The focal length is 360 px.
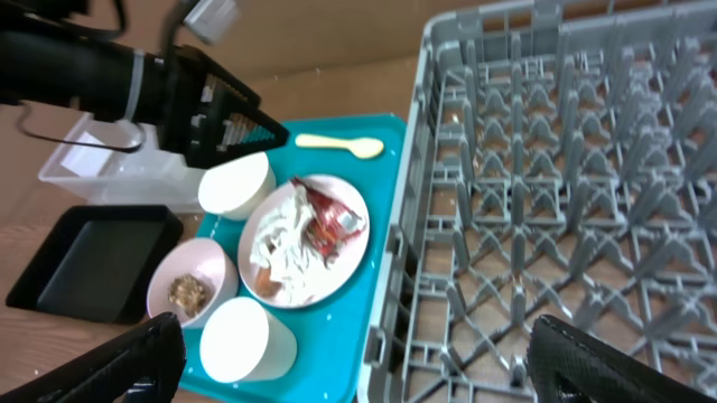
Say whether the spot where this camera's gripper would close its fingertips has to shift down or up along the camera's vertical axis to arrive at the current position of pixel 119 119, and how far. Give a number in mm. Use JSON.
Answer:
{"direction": "up", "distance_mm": 97}

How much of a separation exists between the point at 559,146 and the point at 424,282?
0.230 metres

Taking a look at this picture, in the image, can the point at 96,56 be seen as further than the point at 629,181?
No

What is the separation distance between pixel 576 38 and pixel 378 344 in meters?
0.453

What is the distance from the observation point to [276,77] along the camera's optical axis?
73.9cm

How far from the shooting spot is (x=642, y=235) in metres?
0.348

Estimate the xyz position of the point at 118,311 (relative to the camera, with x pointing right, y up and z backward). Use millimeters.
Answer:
(-321, -152, -487)

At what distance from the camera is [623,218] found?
36.2 cm

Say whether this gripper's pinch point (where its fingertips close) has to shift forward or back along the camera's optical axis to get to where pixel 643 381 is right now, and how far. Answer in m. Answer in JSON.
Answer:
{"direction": "back", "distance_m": 0.034}

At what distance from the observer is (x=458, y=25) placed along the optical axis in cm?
49.0

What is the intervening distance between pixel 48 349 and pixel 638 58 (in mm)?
929

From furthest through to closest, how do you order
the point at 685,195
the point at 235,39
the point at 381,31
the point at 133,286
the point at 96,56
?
the point at 235,39, the point at 381,31, the point at 133,286, the point at 685,195, the point at 96,56

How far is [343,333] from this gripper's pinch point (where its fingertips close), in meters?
0.333

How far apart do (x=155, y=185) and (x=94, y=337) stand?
9.48 inches

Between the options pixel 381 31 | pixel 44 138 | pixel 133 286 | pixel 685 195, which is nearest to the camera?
pixel 685 195

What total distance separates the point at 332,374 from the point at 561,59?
0.486 metres

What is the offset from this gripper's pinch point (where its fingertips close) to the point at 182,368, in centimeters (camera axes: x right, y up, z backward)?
(-4.6, -1.0, -0.1)

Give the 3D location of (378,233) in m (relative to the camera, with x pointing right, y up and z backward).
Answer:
(0.029, -0.043, -0.459)

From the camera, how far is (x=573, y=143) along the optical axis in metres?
0.376

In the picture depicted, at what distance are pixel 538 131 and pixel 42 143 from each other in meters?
1.013

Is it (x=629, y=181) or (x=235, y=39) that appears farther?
(x=235, y=39)

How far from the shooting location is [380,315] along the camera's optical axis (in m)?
0.304

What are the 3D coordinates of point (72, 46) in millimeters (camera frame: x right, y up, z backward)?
(-193, 104, -245)

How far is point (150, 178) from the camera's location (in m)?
0.550

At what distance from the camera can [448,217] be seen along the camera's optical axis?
1.401 ft

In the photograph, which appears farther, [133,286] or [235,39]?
[235,39]

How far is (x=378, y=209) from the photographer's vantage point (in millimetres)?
479
